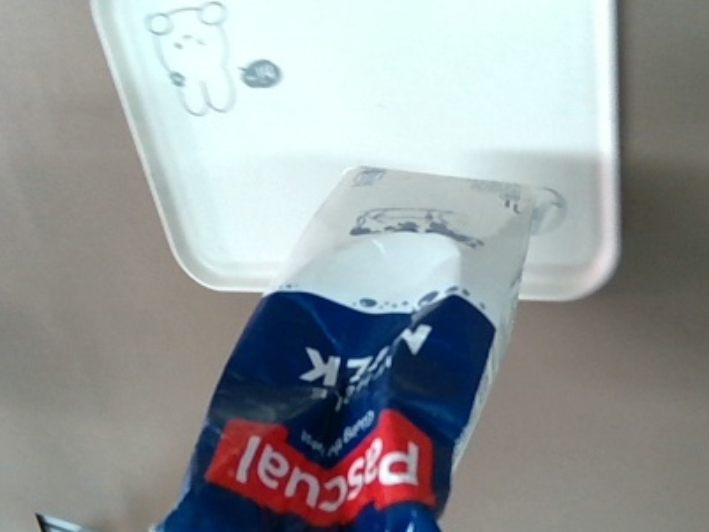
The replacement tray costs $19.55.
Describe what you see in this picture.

A blue and white Pascual milk package, seen upside down, is partly over a white tray with a cartoon animal drawn on it, against a plain brownish surface.

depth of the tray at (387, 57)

382 mm

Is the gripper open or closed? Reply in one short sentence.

The gripper's fingers can't be made out in this photo, so there is no way to tell.

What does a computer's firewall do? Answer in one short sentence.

It blocks unwanted network traffic based on a set of rules.

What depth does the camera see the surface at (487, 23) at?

351 mm

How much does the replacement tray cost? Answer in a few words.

It costs $19.55.

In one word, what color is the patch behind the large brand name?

Red

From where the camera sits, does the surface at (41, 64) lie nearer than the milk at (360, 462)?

no

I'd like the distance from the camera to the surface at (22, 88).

515 mm

